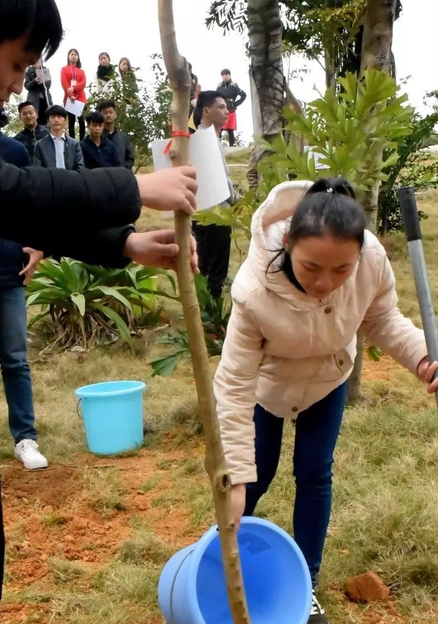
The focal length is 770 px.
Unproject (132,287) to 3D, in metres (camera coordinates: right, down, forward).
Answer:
(-0.71, -0.20, 6.28)

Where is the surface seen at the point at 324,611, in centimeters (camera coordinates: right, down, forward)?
(33, 93, 238)

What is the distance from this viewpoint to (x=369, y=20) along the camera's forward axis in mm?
8783

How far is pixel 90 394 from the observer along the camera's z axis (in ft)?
12.7

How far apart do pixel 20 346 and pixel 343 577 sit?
1.91 metres

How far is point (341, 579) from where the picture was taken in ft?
8.43

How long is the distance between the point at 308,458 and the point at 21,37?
53.6 inches

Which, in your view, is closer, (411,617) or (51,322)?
(411,617)

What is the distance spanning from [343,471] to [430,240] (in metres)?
7.59

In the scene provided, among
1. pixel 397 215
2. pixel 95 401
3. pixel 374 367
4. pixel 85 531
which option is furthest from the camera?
pixel 397 215

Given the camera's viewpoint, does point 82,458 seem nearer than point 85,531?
No

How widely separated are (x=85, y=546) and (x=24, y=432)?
3.38 ft

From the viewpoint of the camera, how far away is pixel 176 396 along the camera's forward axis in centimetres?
487

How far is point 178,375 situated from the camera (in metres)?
5.55

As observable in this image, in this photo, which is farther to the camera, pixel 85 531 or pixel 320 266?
pixel 85 531

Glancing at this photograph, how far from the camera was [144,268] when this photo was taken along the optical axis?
6451 millimetres

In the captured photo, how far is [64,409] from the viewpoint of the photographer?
4703mm

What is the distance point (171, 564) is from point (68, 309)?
4276 mm

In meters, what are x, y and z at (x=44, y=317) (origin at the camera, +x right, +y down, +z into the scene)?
(-1.42, 0.04, 6.19)

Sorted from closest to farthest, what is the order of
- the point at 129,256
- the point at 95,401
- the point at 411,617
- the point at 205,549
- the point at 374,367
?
the point at 129,256 < the point at 205,549 < the point at 411,617 < the point at 95,401 < the point at 374,367

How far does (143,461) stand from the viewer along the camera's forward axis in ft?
13.0

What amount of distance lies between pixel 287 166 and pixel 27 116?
369 cm

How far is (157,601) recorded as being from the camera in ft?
8.05
